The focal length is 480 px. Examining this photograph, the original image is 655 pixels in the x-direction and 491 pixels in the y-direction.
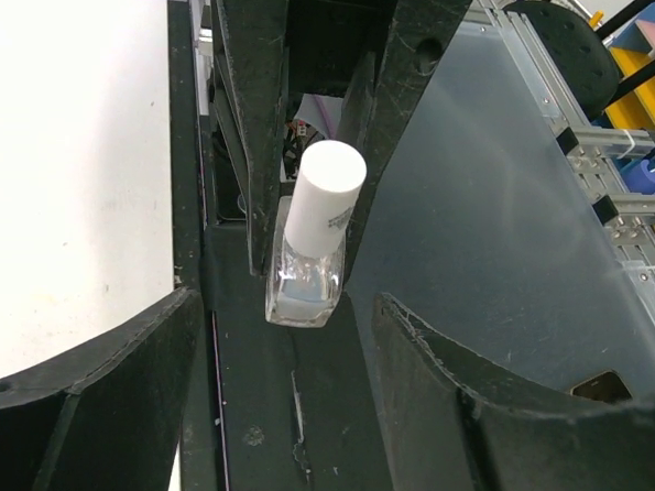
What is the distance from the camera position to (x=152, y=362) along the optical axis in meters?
0.100

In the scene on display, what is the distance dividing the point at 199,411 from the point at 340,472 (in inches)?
4.91

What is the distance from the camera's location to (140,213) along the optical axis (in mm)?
450

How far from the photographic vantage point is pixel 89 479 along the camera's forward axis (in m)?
0.071

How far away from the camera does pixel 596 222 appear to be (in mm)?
646

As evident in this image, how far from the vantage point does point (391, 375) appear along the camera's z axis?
11.4 cm

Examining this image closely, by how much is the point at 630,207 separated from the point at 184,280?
1.878 feet

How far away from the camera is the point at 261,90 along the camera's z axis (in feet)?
0.438

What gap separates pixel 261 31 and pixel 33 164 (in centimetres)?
41.4

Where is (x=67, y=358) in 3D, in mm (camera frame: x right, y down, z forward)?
(-49, 21, 87)

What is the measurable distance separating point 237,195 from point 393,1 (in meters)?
0.374

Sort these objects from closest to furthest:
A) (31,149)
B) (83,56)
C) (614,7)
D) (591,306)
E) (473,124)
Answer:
(31,149) → (83,56) → (591,306) → (473,124) → (614,7)

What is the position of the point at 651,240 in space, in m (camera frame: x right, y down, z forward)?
(0.429, -0.007, 0.653)

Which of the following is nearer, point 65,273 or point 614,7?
point 65,273

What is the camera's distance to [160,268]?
1.405 ft

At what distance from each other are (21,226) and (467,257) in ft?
1.488

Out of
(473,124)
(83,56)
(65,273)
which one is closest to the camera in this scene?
(65,273)

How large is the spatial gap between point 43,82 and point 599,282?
678 millimetres

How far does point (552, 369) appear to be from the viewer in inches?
19.77

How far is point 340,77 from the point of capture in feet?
0.592

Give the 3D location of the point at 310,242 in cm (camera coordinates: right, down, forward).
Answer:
(-0.5, -0.1, 12.4)

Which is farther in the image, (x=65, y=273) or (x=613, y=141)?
(x=613, y=141)

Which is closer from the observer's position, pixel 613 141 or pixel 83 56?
pixel 83 56
